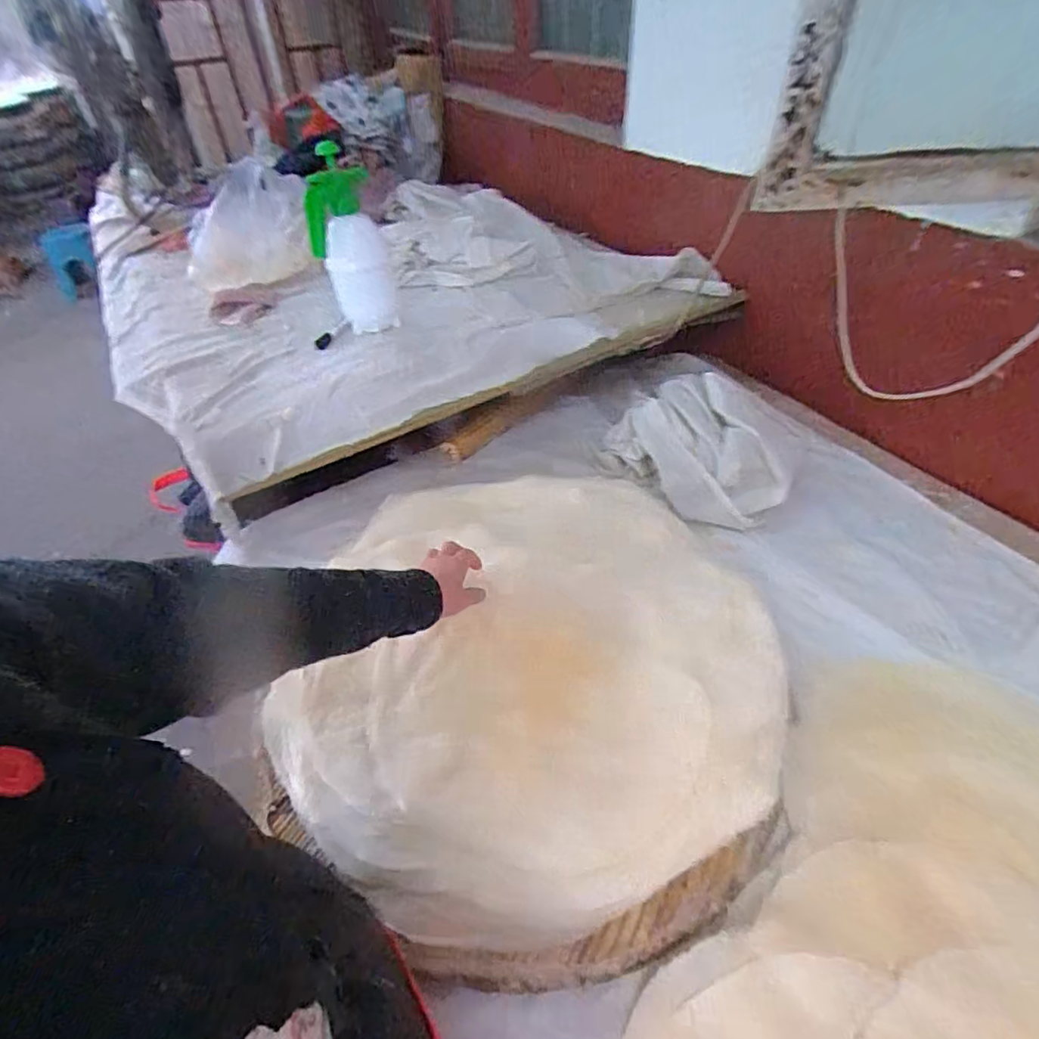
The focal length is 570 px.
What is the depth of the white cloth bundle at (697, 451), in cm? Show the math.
Edges: (639, 396), (780, 505)
Actual span ≈ 28.6 cm
Apparent span = √((780 - 639)² + (505 - 396)²) = 178 px
Depth = focal length · actual span / apparent span = 570 · 28.6 / 178 = 91.6 cm
